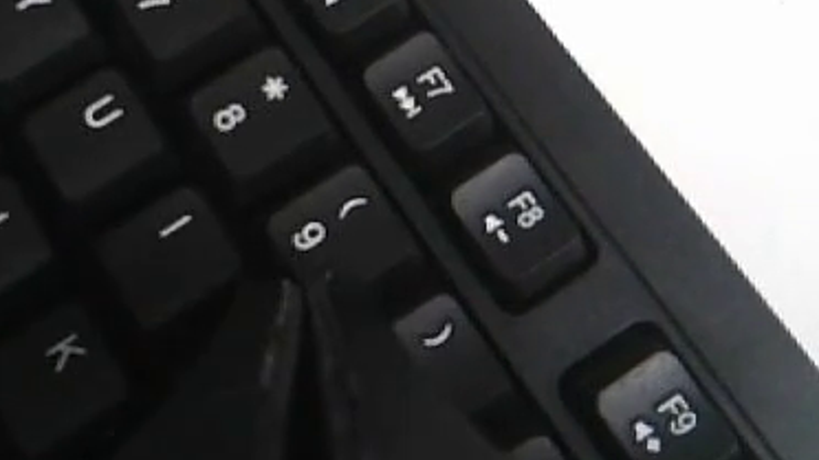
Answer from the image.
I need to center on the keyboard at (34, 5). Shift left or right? left
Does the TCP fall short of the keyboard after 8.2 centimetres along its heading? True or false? false
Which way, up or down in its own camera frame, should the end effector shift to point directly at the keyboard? up
